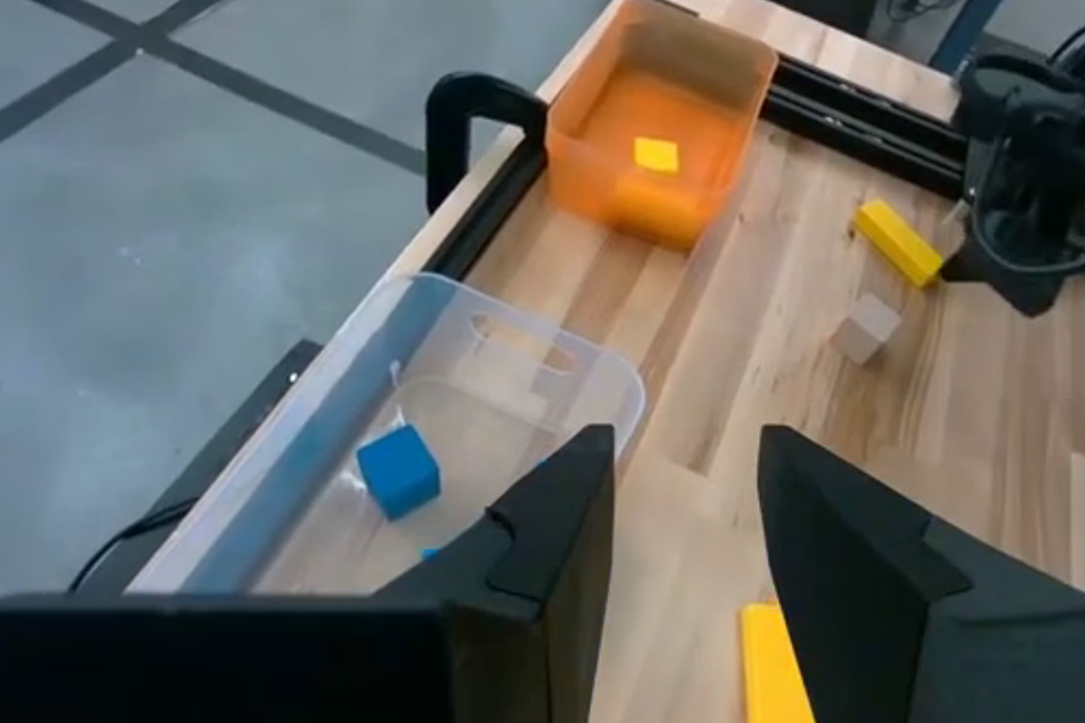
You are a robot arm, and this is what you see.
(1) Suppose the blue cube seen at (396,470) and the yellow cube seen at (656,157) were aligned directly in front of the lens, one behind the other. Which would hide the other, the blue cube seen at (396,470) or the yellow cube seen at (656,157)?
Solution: the blue cube
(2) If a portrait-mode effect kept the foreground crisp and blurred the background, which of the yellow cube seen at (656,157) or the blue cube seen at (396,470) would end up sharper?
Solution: the blue cube
